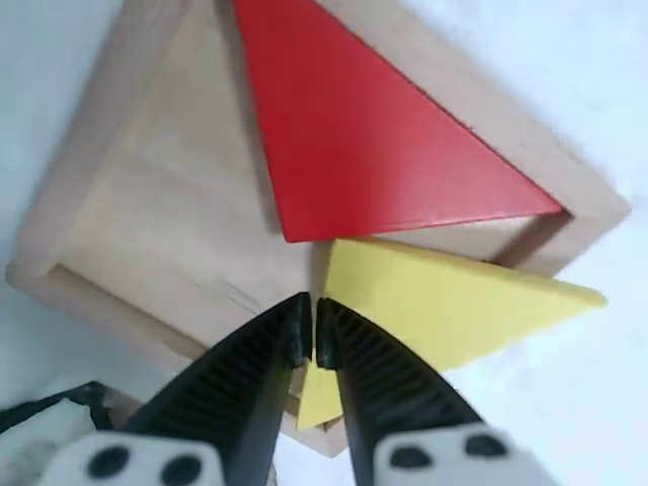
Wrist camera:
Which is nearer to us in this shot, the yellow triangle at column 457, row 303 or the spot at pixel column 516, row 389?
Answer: the yellow triangle at column 457, row 303
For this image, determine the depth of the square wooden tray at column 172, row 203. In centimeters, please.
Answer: 12.3 cm
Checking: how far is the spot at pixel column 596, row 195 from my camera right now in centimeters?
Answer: 11.3 cm
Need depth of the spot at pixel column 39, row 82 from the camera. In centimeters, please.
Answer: 11.2 cm
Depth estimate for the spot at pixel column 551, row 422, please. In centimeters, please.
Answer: 15.6 cm
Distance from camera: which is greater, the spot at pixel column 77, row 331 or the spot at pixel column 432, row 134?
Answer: the spot at pixel column 77, row 331
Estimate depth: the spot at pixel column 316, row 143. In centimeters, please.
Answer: 11.0 cm
